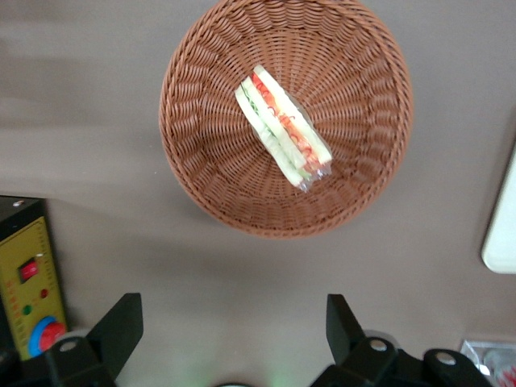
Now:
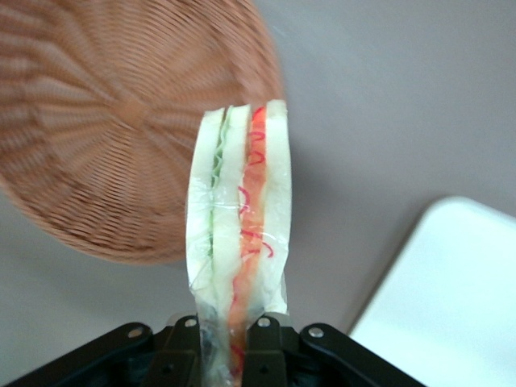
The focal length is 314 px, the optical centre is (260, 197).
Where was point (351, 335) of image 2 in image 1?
[491, 233]
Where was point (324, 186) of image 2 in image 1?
[440, 125]
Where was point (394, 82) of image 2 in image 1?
[478, 24]
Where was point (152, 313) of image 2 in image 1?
[327, 272]
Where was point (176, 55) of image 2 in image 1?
[307, 69]
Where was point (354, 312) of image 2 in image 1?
[488, 214]
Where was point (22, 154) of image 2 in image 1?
[213, 184]
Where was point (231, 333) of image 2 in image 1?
moved
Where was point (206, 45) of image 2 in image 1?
[328, 53]
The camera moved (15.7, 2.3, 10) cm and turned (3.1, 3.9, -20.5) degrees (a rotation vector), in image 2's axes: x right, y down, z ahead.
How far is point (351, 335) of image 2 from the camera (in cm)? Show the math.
Same point in image 1: (491, 233)
Lens distortion: small
With the camera's turn undone = (491, 233) rotated by (-3.1, -3.9, 20.5) degrees = (434, 321)
Parallax in x = 434 - 351 = 83 px
Pixels from centre = 434 - 260 = 174 px
Depth = (focal length * move right - pixels from centre * move ahead) / parallax = (314 * 15.7 - 174 * 10) / 83 = (4929.8 - 1740) / 83 = 3189.8 / 83 = 38.4 cm
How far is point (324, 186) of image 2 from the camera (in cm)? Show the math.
Same point in image 1: (440, 125)
Lens distortion: small
With the camera's turn undone = (440, 125) rotated by (-3.1, -3.9, 20.5) degrees = (422, 205)
Parallax in x = 422 - 324 = 98 px
Pixels from centre = 422 - 260 = 162 px
Depth = (focal length * move right - pixels from centre * move ahead) / parallax = (314 * 15.7 - 162 * 10) / 98 = (4929.8 - 1620) / 98 = 3309.8 / 98 = 33.8 cm
